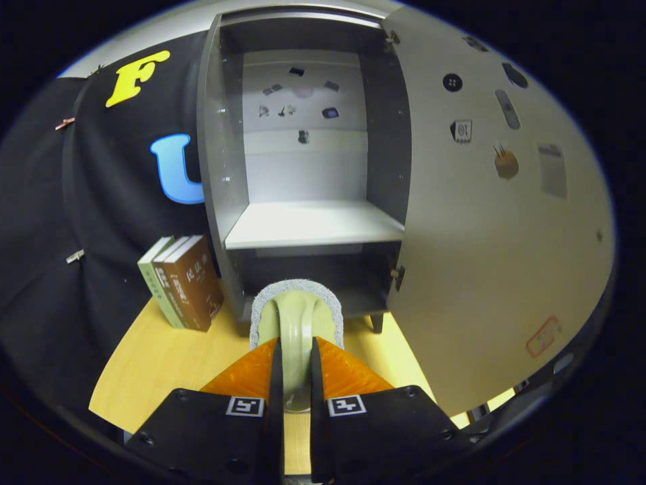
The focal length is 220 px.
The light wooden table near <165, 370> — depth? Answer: Approx. 0.349m
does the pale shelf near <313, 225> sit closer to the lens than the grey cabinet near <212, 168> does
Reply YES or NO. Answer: NO
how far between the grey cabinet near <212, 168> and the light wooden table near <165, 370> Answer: Approx. 0.549m
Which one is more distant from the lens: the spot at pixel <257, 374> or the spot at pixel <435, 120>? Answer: The spot at pixel <435, 120>
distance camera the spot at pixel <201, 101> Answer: Approx. 0.229m
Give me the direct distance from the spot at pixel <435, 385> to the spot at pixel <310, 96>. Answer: Approx. 0.791m
